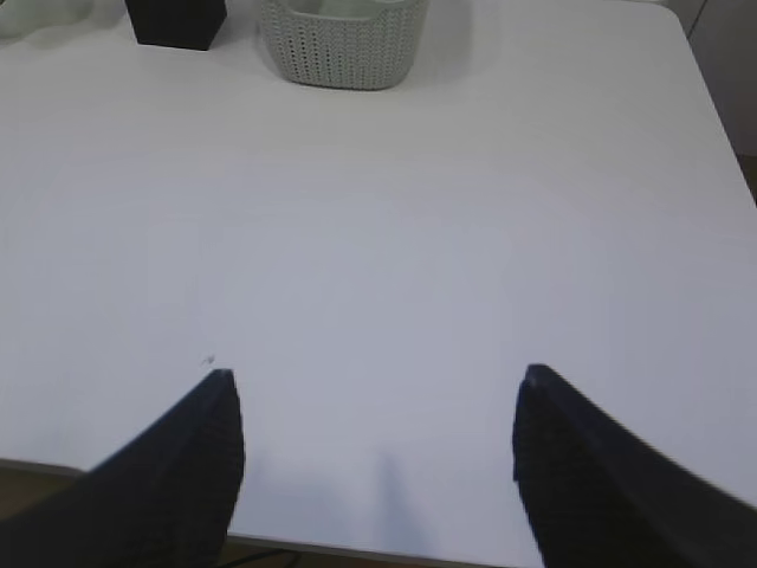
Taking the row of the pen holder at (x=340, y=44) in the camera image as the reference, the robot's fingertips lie below it.
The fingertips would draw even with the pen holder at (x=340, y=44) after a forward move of 0.43 m.
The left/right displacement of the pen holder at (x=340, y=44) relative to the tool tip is 0.02 m to the left.
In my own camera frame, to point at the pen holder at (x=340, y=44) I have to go up.
